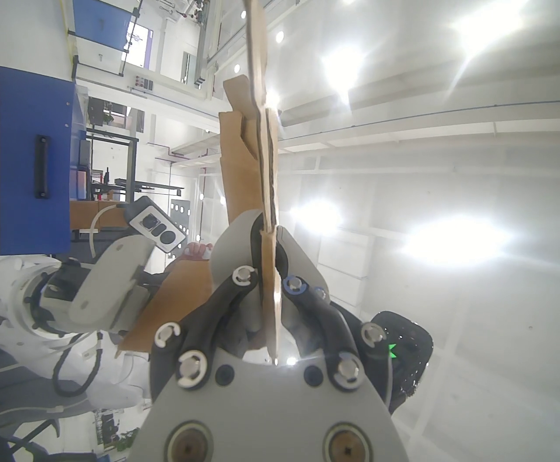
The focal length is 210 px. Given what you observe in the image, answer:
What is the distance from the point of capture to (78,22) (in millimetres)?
3108

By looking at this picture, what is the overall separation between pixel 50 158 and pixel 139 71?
5.963 m

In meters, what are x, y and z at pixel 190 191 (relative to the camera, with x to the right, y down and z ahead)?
(-2.948, -1.426, 7.604)

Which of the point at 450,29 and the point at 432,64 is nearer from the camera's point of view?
the point at 450,29

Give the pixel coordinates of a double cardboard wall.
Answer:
[244, 175]

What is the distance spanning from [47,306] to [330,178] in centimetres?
554.4

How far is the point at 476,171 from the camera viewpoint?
312.2cm

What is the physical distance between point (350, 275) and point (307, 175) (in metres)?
2.914

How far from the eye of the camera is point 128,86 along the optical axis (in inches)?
180.69

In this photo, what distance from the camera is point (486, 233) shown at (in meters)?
3.085

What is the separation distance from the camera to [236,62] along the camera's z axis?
5.538 meters

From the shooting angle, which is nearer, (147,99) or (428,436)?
(428,436)

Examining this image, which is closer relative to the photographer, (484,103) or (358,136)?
(484,103)

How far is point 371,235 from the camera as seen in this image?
444.8 cm

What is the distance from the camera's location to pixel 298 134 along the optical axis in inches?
233.80

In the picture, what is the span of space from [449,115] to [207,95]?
5402 millimetres

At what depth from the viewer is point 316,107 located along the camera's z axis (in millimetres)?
5145

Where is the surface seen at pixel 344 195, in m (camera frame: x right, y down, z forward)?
(1.725, -0.840, 4.937)
